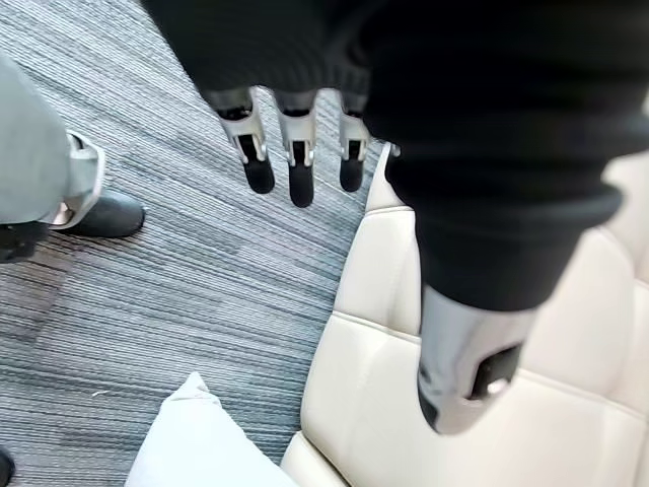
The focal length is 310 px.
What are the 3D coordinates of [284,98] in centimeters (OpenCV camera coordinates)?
(-1.9, -6.2, 12.3)

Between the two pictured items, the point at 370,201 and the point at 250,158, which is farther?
the point at 370,201

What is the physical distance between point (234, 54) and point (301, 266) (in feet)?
1.74

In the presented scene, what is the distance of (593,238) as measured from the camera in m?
0.34

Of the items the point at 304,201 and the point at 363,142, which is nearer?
the point at 363,142

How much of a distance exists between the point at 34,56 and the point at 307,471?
2.256 feet

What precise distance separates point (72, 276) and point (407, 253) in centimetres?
46.8

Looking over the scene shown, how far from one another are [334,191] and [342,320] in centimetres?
26.7

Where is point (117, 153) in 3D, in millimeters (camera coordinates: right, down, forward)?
(-314, -144, 446)

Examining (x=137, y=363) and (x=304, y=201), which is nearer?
(x=304, y=201)

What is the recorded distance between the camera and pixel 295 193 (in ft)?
0.61

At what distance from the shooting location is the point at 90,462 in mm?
428

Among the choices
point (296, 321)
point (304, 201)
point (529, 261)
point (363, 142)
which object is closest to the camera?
point (529, 261)

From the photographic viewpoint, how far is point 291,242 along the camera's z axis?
583 mm

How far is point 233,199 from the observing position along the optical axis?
53.1 cm

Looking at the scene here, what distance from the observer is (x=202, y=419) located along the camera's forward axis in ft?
1.38

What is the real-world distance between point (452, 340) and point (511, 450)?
305 millimetres

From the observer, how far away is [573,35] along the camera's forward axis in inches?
1.71

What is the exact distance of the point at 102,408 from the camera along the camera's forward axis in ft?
1.43

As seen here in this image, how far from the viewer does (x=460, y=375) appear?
0.245 feet

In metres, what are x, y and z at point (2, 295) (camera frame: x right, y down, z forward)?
(-0.418, 0.054, 0.383)

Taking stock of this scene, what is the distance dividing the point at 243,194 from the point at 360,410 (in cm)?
39.0

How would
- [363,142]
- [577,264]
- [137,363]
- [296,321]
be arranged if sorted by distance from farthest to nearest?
[296,321]
[137,363]
[577,264]
[363,142]
